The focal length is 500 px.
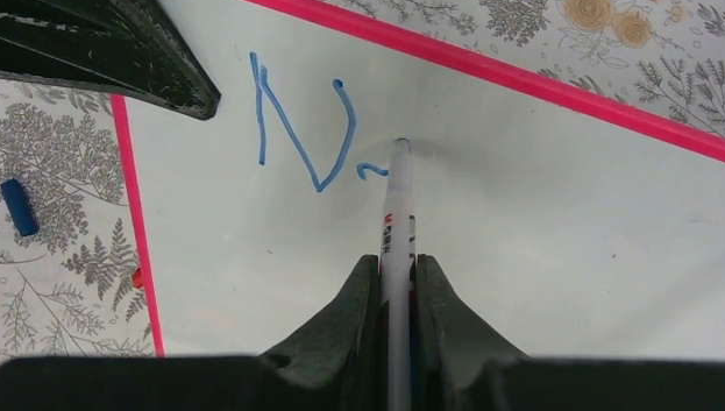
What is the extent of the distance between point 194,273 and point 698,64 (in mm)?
411

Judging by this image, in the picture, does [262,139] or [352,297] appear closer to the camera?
[352,297]

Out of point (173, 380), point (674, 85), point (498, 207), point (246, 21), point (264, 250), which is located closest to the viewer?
point (173, 380)

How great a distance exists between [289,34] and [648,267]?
158 mm

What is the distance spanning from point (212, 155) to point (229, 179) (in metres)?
0.013

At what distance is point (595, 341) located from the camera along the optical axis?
0.747 ft

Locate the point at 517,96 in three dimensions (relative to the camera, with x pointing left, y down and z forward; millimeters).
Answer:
(-49, -34, 155)

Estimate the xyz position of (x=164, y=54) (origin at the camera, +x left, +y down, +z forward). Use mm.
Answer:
(64, -49, 167)

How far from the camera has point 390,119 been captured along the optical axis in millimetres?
173

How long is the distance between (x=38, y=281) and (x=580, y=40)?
45.8 centimetres

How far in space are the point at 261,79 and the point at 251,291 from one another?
126 mm

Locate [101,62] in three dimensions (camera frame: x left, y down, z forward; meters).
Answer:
(0.085, -0.047, 0.171)

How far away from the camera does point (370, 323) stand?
0.091 metres

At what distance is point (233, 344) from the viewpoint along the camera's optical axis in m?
0.305

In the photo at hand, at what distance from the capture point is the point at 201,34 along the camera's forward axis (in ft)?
0.557

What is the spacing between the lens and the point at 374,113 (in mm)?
173

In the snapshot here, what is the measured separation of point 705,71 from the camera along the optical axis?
390mm

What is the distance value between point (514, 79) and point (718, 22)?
0.362m

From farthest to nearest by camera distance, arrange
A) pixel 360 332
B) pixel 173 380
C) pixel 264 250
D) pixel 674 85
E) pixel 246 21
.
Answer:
pixel 674 85 → pixel 264 250 → pixel 246 21 → pixel 360 332 → pixel 173 380

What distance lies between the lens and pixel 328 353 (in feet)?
0.246

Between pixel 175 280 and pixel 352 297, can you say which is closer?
pixel 352 297

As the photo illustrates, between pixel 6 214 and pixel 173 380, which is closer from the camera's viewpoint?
pixel 173 380

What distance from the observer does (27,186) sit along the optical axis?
395mm
